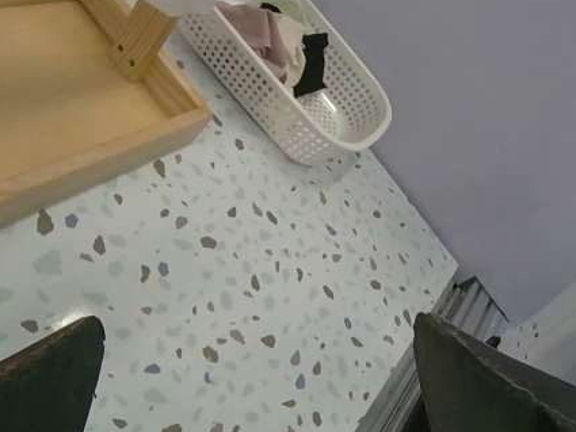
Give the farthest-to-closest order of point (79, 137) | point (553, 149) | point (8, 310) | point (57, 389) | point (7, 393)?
point (553, 149)
point (79, 137)
point (8, 310)
point (57, 389)
point (7, 393)

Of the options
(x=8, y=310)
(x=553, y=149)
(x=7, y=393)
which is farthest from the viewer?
(x=553, y=149)

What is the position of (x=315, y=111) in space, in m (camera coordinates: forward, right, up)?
(0.865, 0.044, 0.169)

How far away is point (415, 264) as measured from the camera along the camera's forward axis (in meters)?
0.836

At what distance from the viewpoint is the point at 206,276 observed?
1.872 feet

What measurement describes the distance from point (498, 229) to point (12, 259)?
72.1 centimetres

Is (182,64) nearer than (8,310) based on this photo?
No

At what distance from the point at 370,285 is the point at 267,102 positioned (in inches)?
11.38

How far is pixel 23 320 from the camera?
431 mm

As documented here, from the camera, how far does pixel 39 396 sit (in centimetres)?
10.6

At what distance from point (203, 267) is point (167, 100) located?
21.3 cm

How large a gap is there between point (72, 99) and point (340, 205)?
15.63 inches

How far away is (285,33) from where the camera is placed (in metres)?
0.762

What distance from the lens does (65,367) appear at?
12.0 centimetres

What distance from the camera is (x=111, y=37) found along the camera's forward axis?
647mm

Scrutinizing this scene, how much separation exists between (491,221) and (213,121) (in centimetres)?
48.5

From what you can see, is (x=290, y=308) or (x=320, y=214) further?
(x=320, y=214)

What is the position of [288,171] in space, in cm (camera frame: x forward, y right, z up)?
(75.4, 0.0, 6.3)

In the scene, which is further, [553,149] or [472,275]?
[472,275]

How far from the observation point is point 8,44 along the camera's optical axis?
0.556m

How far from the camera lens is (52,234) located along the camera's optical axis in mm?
484

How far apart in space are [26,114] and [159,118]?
155 mm

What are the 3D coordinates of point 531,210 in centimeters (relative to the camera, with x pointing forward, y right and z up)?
(83.2, 38.6, 0.8)
